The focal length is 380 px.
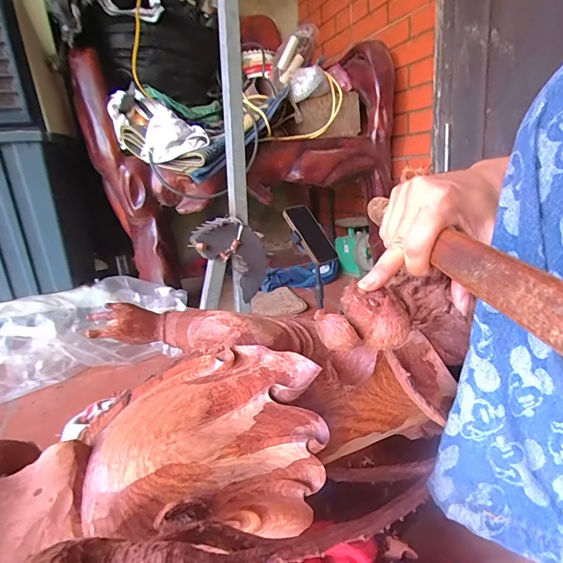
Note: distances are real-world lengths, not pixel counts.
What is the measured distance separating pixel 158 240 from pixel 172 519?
86.6 cm

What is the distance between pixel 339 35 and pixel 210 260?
3.634 ft

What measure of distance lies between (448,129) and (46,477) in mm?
1160

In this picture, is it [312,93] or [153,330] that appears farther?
[312,93]

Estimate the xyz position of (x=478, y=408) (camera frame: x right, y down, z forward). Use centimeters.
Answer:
(14.1, 9.1, 26.9)

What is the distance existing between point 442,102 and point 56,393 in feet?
3.913

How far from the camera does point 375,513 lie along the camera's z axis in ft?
0.861

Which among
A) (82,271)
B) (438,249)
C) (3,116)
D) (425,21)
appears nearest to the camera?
(438,249)

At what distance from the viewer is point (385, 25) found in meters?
1.110

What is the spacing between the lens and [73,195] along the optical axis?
1.056 meters

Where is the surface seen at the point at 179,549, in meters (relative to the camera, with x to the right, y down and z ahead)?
(-0.039, 0.103, 0.145)

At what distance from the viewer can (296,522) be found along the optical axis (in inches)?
8.80

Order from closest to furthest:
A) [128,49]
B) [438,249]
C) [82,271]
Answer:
1. [438,249]
2. [128,49]
3. [82,271]

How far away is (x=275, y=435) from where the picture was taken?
8.28 inches

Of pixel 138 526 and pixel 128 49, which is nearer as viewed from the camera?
pixel 138 526

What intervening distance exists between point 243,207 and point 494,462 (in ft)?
1.605

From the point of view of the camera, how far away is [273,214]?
168.3 cm

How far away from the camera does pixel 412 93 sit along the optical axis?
3.595 feet

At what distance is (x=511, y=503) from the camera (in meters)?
0.267

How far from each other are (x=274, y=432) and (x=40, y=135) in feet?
2.802

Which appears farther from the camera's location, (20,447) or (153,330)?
(153,330)

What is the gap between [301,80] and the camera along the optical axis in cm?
103.3

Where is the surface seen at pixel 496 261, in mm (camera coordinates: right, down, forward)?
(117, -11, 205)
